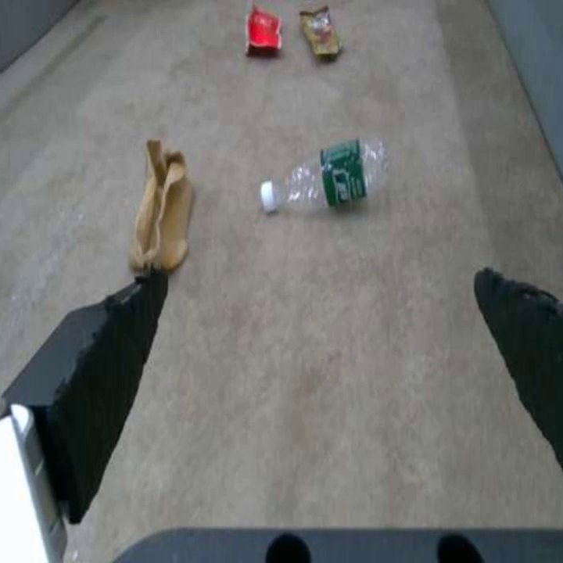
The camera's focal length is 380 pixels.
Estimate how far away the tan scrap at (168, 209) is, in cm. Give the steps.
True span ≈ 7.0 cm
Edge pixels: (140, 205), (191, 213)
Span in the image = sqrt((191 - 140)^2 + (213 - 205)^2) = 52 px
Depth = focal length * true span / span in the image = 380 * 7.0 / 52 = 51.2 cm
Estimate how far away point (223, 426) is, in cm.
38.3
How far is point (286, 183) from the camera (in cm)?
54.0
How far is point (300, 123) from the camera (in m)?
0.69
